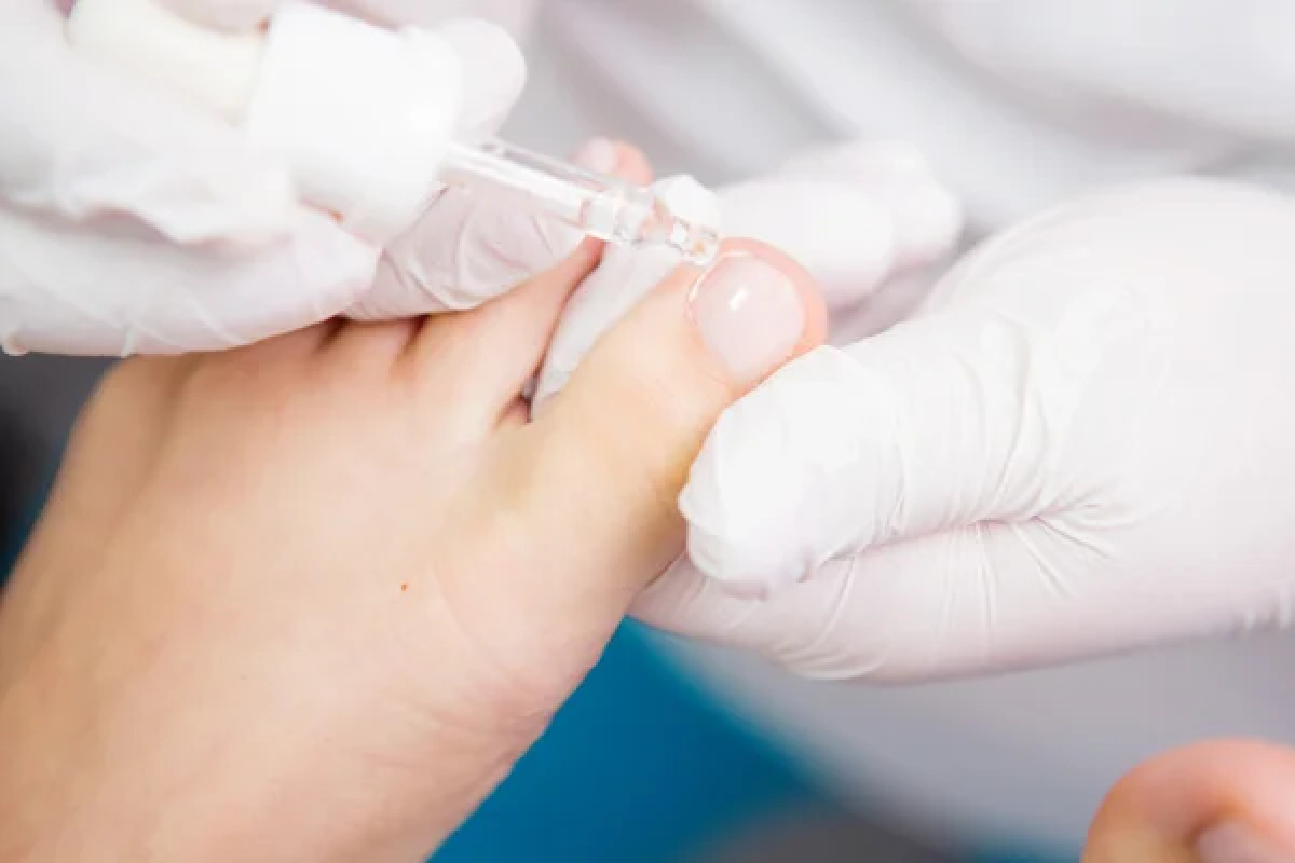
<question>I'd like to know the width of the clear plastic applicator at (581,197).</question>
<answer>0.8 centimetres</answer>
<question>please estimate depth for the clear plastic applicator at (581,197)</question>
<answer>26.0 centimetres</answer>
